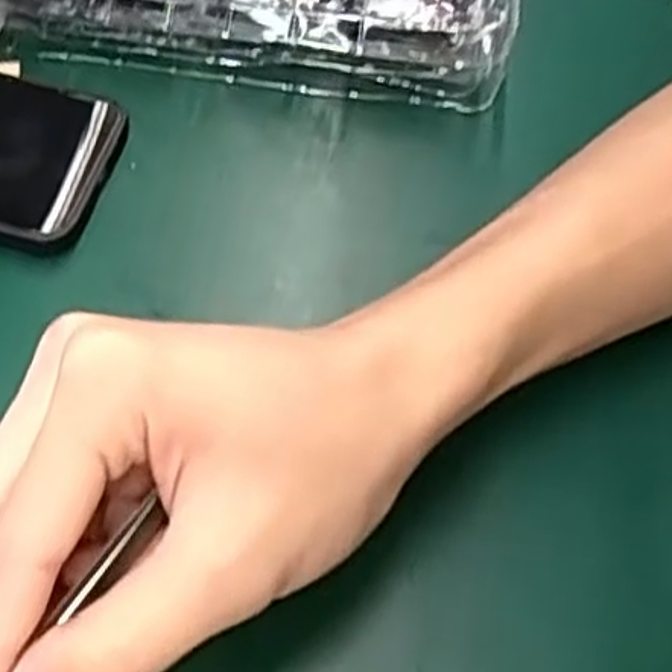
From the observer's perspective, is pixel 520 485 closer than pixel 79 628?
No

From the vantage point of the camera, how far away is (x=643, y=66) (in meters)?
0.832

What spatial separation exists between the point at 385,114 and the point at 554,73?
17.70 inches

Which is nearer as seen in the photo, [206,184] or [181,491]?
[181,491]

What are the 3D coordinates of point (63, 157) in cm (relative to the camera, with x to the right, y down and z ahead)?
(-10.9, -7.1, 38.3)

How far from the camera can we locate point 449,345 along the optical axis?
28.3 cm

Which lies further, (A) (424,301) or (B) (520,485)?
(B) (520,485)

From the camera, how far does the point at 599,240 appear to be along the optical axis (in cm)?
31.5

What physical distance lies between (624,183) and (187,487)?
178mm

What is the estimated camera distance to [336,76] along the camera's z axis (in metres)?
0.407

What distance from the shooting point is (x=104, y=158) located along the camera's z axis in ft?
1.222

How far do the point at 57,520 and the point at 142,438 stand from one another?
0.027 metres

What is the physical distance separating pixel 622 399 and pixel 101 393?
0.590 feet

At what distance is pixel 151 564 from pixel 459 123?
24.8 centimetres

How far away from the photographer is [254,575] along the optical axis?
0.240m

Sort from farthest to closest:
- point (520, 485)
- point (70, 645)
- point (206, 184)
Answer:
point (206, 184) > point (520, 485) > point (70, 645)

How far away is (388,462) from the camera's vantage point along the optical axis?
26.2cm

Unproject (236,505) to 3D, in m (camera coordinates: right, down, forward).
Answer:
(-0.024, 0.039, 0.239)

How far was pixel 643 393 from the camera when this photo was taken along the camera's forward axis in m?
0.343

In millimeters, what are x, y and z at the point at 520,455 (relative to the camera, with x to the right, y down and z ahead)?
(55, 35, 329)

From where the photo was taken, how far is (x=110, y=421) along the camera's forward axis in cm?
23.3

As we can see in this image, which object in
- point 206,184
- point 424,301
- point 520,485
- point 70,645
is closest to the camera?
point 70,645

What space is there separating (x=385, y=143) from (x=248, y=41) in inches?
2.76
